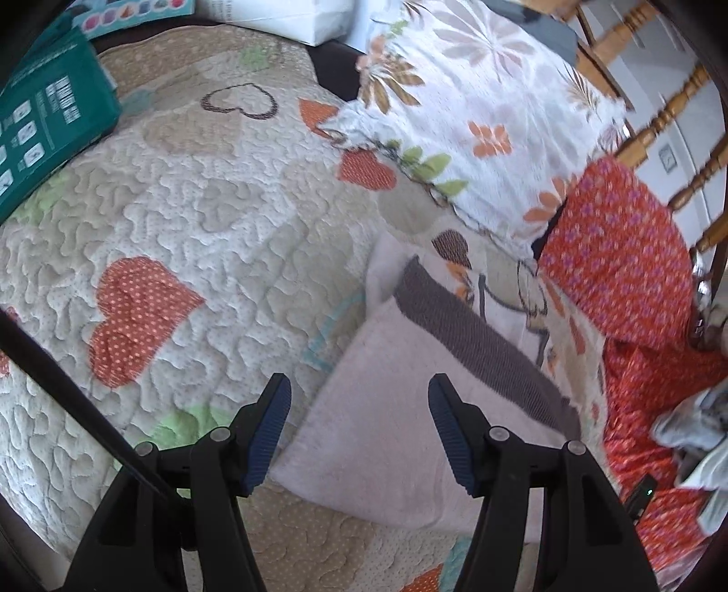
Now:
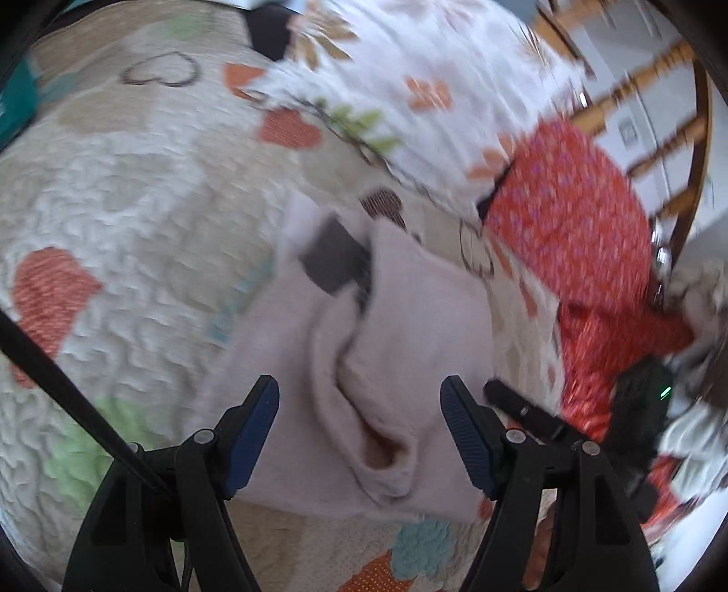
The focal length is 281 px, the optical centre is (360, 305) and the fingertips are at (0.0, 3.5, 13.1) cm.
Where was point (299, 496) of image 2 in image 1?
[378, 504]
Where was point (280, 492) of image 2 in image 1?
[361, 499]
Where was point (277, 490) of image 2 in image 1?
[360, 497]
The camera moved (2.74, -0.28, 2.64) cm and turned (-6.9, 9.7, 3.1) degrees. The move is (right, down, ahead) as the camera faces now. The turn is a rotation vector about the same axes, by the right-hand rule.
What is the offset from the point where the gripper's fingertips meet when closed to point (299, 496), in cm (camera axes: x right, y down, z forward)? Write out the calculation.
Same point in image 1: (378, 504)
Lens distortion: too large to triangulate
Estimated depth: about 14.1 cm
Right of the camera: about -3.8 cm
Down from the camera: about 11.8 cm
From the fingertips = (right, down, depth) - fingertips = (-3.8, 11.8, 14.1) - (0.0, 3.5, 13.1) = (-3.8, 8.3, 1.0) cm
Between the fingers? no
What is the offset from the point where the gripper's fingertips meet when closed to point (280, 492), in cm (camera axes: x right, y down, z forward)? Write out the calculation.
Same point in image 1: (361, 499)
Lens distortion: too large to triangulate
Estimated depth: about 13.6 cm
Right of the camera: about -4.8 cm
Down from the camera: about 11.2 cm
From the fingertips = (right, down, depth) - fingertips = (-4.8, 11.2, 13.6) - (0.0, 3.5, 13.1) = (-4.8, 7.7, 0.5) cm
Between the fingers? no
